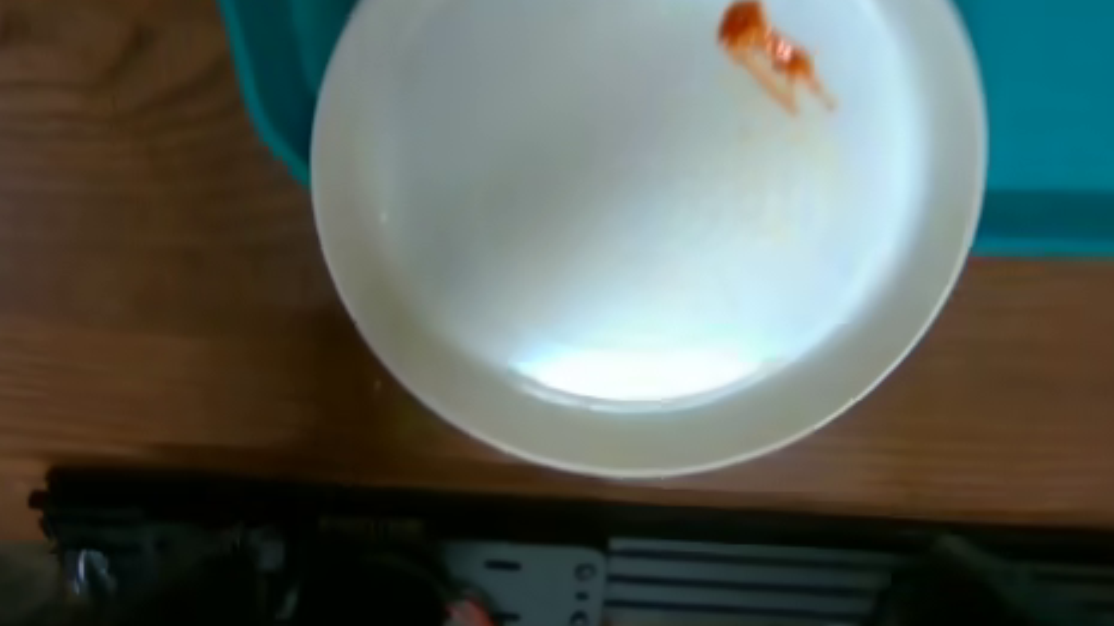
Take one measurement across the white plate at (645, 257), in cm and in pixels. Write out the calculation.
True size: about 18.9 cm
Opposite edges: (312, 170), (983, 170)
Apparent size = 983 - 312 = 671 px
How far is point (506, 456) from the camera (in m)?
0.333
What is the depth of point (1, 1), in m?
0.228
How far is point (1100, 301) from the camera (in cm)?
27.6
